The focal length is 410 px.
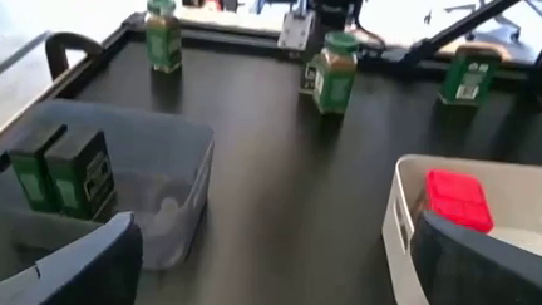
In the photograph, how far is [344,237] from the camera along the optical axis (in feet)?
1.384

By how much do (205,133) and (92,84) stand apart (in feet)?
0.979

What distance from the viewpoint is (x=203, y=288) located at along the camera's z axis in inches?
14.04

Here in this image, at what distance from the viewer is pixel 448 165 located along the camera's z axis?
1.321ft

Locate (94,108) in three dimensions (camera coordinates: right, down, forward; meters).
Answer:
(-0.188, -0.047, 0.419)

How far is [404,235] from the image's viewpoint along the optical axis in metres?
0.356

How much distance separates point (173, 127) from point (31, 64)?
91.82 inches

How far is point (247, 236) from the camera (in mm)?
409

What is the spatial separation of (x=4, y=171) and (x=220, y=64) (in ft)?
1.337

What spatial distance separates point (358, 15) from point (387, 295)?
474mm

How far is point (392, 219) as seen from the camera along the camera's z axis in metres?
0.400

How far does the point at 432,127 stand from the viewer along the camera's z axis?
1.973 ft

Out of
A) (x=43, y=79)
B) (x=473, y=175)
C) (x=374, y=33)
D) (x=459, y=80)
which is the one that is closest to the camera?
(x=473, y=175)

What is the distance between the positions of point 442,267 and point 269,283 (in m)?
0.294

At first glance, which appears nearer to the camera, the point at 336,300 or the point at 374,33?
the point at 336,300

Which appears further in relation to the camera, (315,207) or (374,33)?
(374,33)

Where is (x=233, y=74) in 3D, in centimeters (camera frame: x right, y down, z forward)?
(-6.2, -12.8, 67.0)

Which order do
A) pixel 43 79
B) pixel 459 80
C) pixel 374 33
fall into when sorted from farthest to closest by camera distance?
pixel 43 79 → pixel 374 33 → pixel 459 80

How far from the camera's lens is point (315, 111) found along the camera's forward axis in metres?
0.608

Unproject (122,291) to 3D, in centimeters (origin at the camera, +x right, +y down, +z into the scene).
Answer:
(-3.3, 3.1, 8.7)

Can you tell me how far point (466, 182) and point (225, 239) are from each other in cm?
22.8

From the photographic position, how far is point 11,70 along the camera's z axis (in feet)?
7.274
